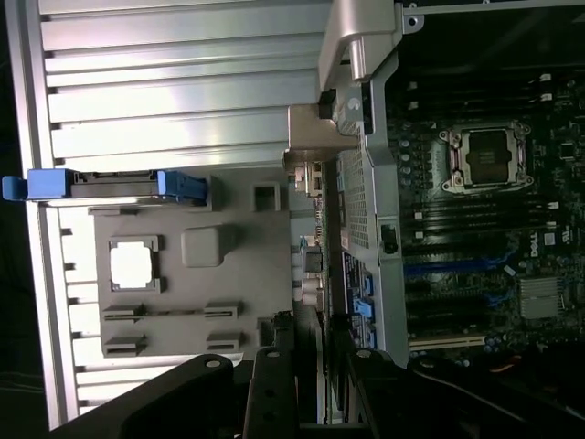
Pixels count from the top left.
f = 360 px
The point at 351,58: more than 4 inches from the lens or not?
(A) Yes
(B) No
A
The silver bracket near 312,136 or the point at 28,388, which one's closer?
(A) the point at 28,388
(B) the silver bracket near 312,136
B
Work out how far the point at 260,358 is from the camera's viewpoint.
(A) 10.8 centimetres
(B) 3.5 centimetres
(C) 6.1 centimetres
A
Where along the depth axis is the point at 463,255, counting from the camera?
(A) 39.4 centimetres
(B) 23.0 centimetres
A
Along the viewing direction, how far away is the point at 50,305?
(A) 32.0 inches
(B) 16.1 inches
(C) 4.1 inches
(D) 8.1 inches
B
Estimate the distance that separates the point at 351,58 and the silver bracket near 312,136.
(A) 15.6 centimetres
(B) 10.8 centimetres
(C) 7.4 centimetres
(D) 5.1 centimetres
A
